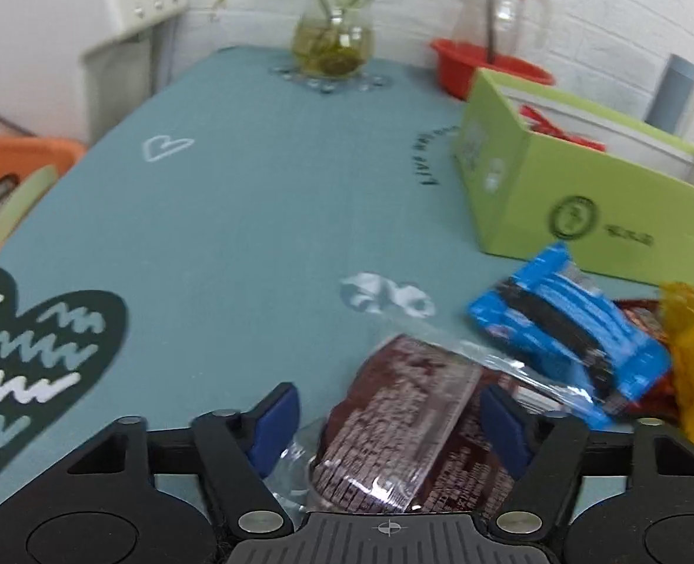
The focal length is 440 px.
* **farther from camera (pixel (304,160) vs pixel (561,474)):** Pixel (304,160).
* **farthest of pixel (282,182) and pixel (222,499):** Pixel (282,182).
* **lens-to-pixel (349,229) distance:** 281 millimetres.
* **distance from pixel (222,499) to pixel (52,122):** 619 millimetres.
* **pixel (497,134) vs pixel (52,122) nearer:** Pixel (497,134).
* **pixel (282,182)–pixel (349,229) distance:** 72 millimetres.
